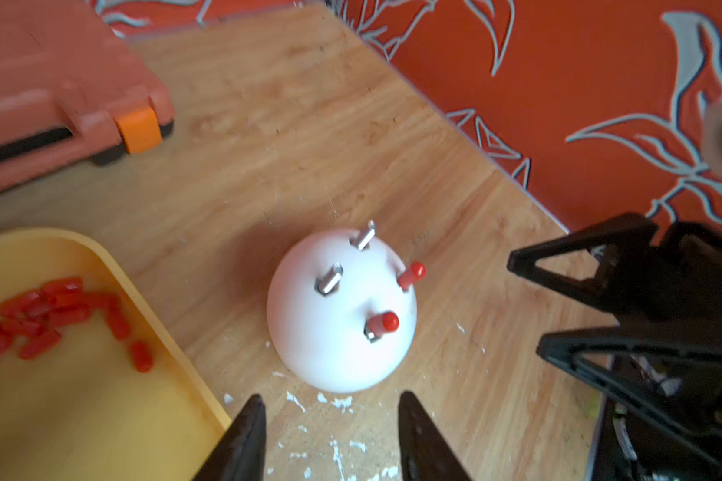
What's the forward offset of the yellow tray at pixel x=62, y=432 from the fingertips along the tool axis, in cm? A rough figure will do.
6 cm

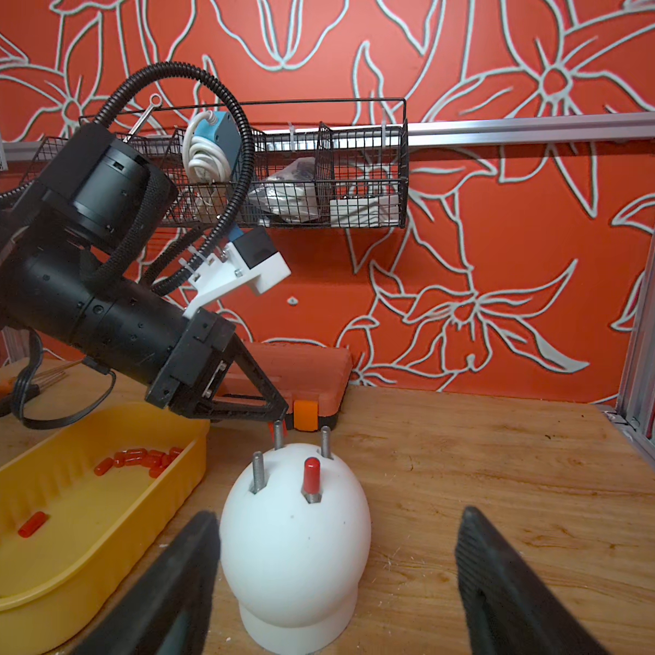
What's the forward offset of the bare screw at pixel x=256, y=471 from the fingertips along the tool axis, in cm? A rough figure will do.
14 cm

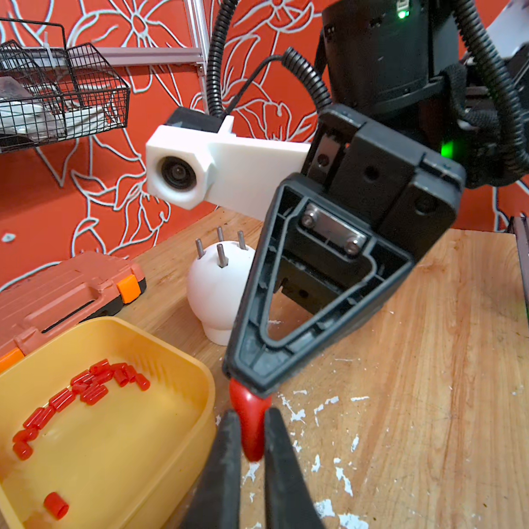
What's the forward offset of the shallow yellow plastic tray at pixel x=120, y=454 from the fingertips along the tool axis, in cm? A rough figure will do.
12 cm

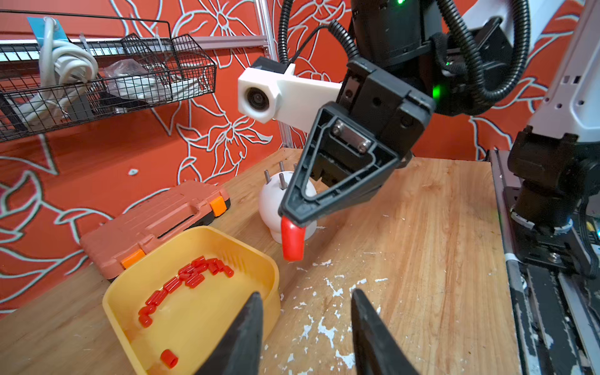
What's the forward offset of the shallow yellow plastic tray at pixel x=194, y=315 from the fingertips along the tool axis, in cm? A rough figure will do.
13 cm

